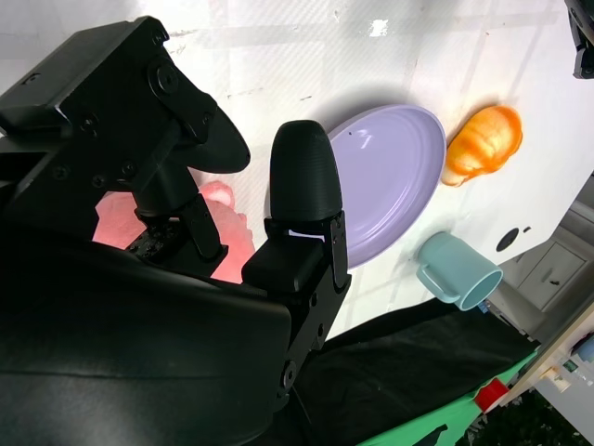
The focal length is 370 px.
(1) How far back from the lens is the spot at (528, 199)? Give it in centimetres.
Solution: About 63.9 cm
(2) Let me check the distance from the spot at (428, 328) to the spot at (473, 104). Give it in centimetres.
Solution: About 77.3 cm
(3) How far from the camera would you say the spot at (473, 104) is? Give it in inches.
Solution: About 15.6 in
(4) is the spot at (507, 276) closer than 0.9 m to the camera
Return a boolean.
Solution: False
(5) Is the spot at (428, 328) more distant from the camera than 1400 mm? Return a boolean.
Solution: False
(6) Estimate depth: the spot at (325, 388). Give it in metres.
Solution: About 0.871 m
